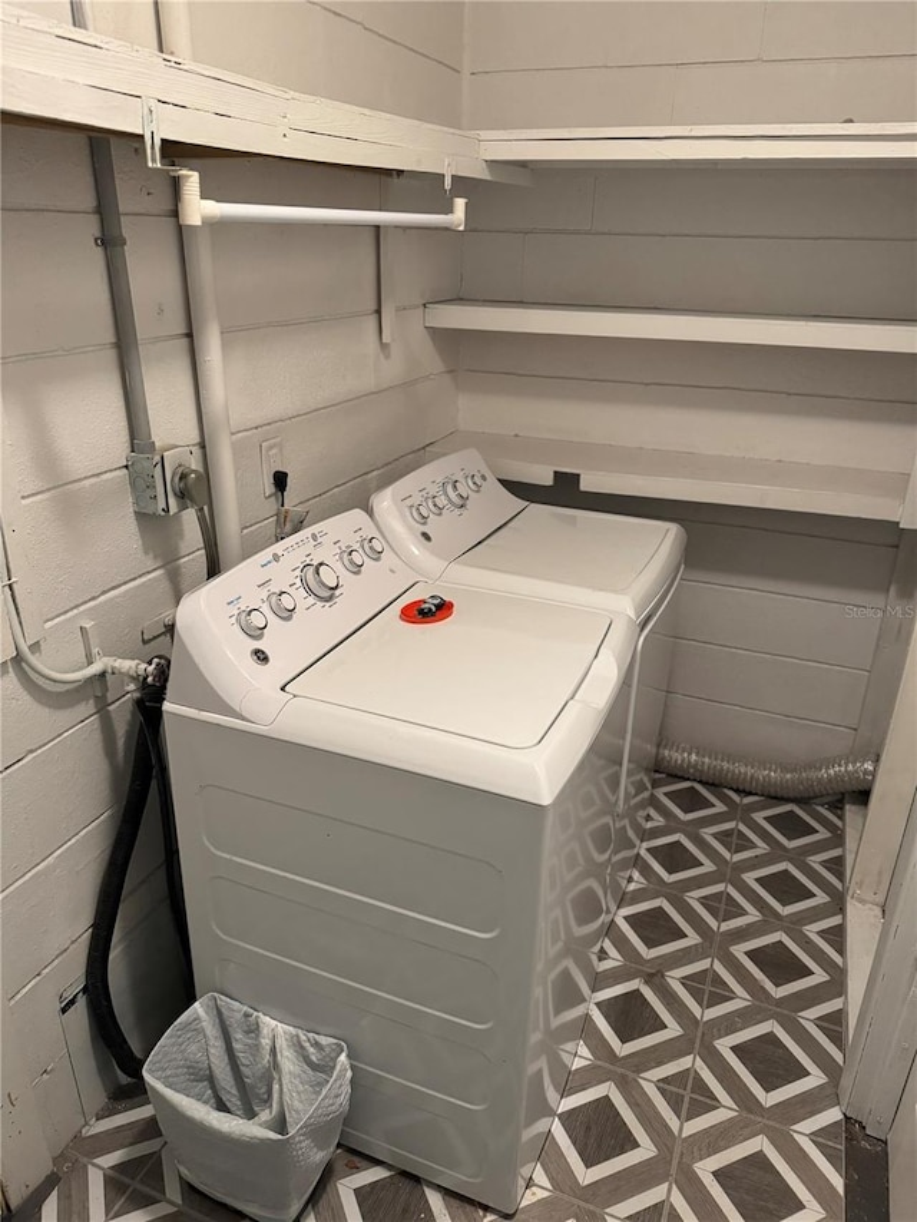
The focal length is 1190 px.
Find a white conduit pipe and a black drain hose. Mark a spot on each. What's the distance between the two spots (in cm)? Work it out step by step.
White conduit pipe: at (214, 393), depth ≈ 211.3 cm
Black drain hose: at (121, 867), depth ≈ 215.9 cm
Gap across the image ≈ 86.9 cm
Depth gap = 215.9 − 211.3 = 4.6 cm
Distance = √(gap across the image² + depth gap²) = √(86.9² + 4.6²) = 87.0 cm
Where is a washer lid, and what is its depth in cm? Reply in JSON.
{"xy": [464, 666], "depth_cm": 208.2}
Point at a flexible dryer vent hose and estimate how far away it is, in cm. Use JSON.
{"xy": [768, 772], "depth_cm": 327.1}
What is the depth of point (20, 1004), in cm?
205.0
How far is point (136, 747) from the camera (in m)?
2.156
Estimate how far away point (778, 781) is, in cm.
325.6
